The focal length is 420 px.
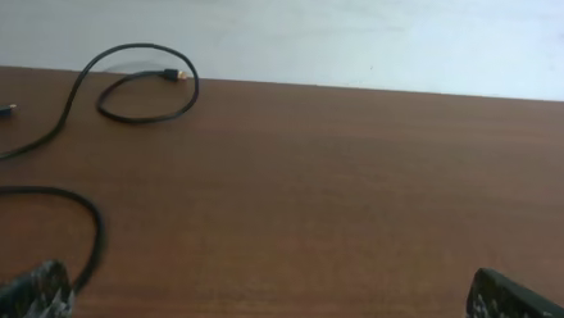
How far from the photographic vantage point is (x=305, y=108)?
0.556m

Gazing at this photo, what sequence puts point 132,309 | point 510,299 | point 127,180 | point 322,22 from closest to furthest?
1. point 510,299
2. point 132,309
3. point 127,180
4. point 322,22

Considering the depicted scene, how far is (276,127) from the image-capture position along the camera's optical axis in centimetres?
50.8

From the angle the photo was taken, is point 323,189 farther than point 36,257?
Yes

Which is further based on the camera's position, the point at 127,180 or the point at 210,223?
the point at 127,180

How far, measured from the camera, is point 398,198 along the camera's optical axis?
16.08 inches

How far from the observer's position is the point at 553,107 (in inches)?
24.12

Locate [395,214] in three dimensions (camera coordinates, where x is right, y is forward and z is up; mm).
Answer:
(105, 388, -51)

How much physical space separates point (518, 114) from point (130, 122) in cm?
52.3

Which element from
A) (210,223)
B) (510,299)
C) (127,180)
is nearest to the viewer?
(510,299)

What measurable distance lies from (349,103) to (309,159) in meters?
0.161

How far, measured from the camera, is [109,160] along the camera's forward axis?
16.85 inches

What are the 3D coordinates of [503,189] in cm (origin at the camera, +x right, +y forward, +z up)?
(22.9, 43.2, -3.1)

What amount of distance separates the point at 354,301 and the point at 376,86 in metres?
0.396

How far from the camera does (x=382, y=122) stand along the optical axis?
21.20 inches

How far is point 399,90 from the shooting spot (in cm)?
62.7

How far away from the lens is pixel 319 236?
1.171 feet

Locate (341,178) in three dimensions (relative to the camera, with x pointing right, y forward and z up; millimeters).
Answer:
(61, 429, -20)

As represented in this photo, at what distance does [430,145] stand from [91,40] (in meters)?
0.488

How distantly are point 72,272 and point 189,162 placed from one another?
16.1cm

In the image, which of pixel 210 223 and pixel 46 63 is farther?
pixel 46 63

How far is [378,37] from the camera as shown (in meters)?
0.585

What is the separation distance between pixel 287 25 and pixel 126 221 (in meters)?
0.356
